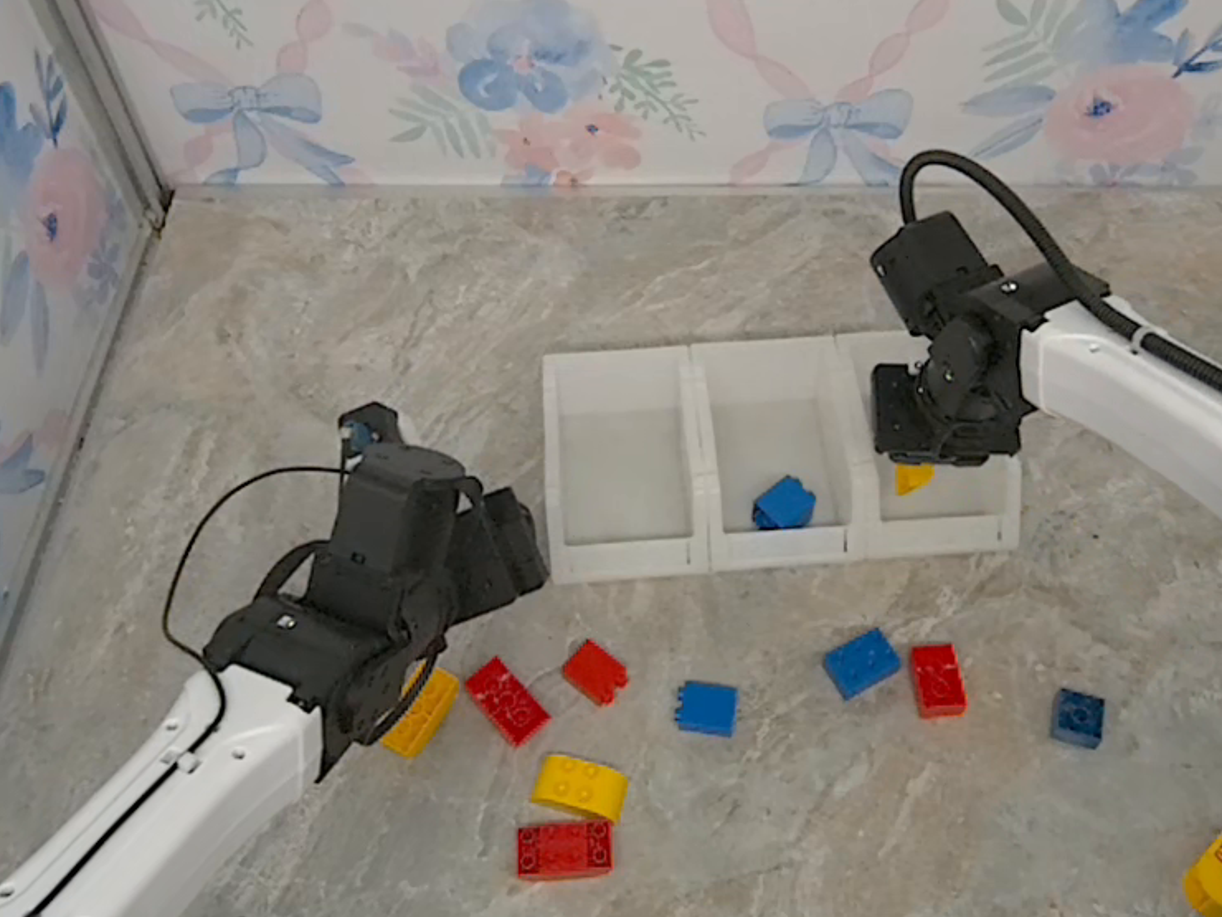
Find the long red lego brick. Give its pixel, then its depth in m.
(511, 704), 0.889 m
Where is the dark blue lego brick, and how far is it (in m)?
(1079, 719), 0.882 m
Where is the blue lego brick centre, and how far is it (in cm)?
(700, 707), 90.7 cm
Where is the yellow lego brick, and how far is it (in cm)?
(600, 788), 85.3 cm
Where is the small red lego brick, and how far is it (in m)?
(588, 666), 0.917 m
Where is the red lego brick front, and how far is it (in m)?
(540, 848), 0.829 m
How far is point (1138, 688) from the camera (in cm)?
91.5
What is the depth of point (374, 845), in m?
0.844
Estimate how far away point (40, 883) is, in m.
0.465
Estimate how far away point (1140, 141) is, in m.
1.224
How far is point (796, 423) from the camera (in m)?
1.060
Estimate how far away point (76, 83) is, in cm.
111.9
